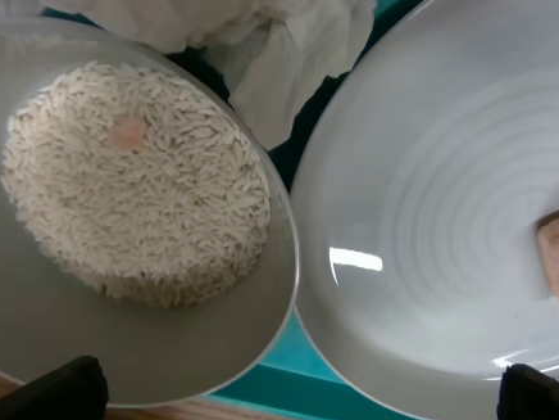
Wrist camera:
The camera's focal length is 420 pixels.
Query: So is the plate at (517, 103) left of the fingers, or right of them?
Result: right
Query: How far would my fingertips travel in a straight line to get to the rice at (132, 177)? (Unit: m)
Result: 0.091 meters
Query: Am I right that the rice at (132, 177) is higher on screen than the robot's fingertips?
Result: yes
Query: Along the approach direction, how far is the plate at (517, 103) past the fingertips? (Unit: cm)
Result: 7.0 centimeters
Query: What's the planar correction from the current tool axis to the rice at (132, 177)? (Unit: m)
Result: 0.058 meters left and 0.026 meters up
